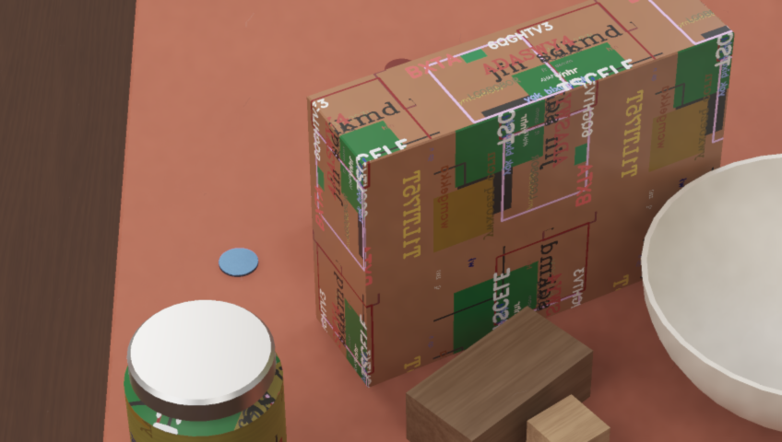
Length of the straight line joining the coin at pixel (238, 262) and the surface at (289, 183)?
~8cm
What's the camera depth reading for the coin at pixel (238, 262)?
~137cm
What's the range from the camera to the box at pixel (506, 174)?
~125cm
